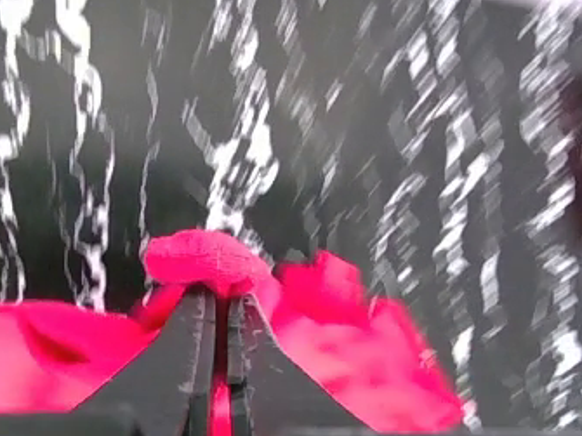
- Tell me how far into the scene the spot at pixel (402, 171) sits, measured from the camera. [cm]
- The depth is 60.3 cm.
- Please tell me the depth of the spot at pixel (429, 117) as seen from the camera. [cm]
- About 62.6 cm.
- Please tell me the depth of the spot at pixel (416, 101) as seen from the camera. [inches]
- Looks like 24.5 in.
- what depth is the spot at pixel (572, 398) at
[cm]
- Approximately 65.6 cm.
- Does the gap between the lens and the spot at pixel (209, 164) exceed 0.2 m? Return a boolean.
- True
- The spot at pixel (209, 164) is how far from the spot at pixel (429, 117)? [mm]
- That's roughly 222 mm.
